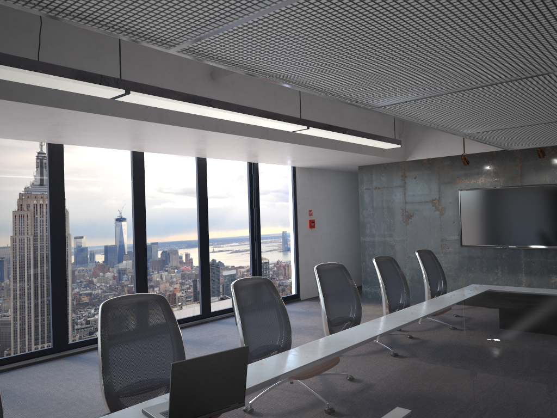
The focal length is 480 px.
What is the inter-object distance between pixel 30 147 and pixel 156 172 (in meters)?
1.75

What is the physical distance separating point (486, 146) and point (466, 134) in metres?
3.58

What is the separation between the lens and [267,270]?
861 cm

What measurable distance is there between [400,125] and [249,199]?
2.98 metres

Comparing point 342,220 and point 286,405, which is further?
point 342,220

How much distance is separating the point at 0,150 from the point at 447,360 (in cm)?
512

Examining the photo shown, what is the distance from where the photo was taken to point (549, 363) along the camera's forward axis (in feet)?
8.52

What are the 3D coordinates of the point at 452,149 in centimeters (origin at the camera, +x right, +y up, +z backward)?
(294, 100, -816)

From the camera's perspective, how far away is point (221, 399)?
2.04m

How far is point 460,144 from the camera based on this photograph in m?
8.07

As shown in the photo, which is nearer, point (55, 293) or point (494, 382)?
point (494, 382)

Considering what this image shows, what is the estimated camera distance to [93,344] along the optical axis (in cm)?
611

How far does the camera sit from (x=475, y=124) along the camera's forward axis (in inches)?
160

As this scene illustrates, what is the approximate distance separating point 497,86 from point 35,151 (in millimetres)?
5055

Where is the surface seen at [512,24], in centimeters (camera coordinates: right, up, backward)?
(93, 73, -191)

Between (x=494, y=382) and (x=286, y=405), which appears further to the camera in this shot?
(x=494, y=382)

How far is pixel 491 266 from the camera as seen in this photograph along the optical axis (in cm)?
775

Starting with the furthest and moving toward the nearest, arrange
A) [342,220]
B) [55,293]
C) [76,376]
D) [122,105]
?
[342,220]
[55,293]
[76,376]
[122,105]

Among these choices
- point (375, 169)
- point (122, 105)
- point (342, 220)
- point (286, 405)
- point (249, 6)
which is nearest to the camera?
point (249, 6)

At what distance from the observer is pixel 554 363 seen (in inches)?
102

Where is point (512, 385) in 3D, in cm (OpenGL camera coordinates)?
(111, -84, -229)

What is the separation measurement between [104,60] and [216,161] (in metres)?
3.66

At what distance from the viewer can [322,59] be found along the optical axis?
2256 millimetres
